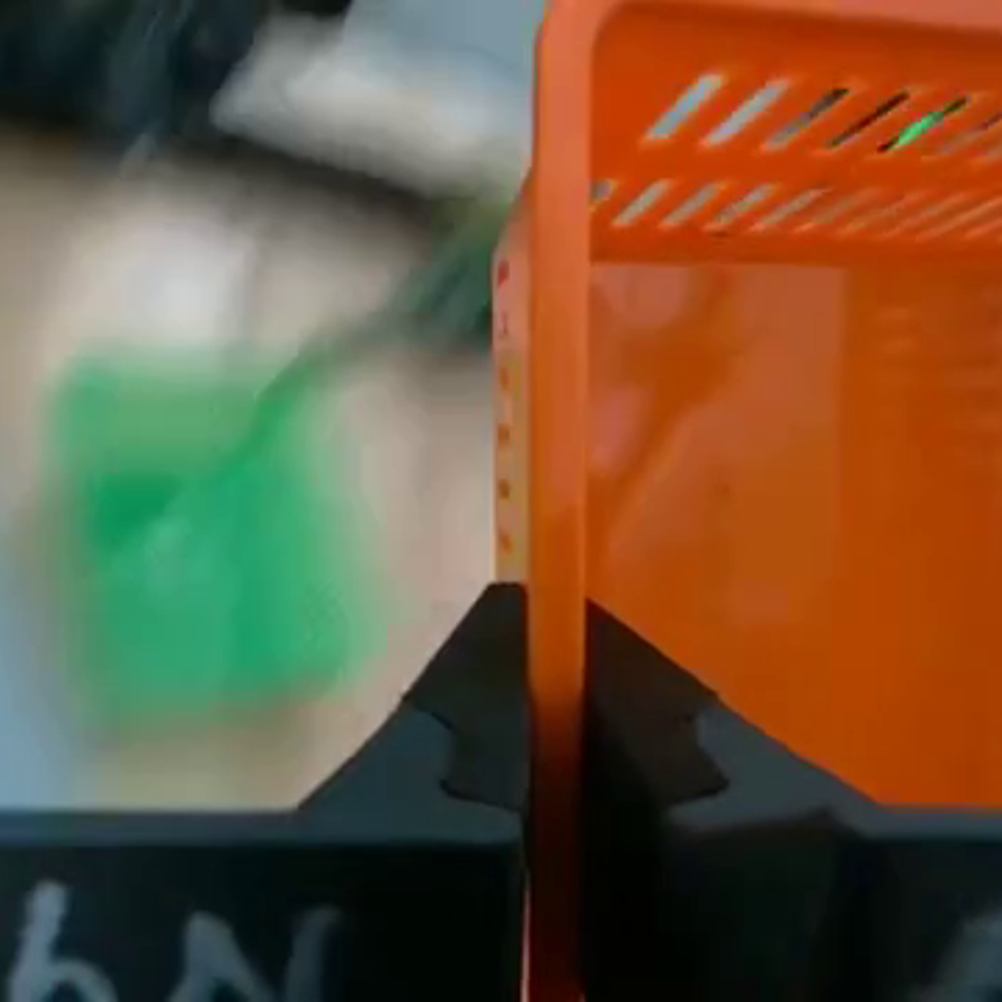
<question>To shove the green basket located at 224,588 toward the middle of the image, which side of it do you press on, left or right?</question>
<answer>left</answer>
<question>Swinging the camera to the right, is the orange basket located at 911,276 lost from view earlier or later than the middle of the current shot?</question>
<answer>later</answer>
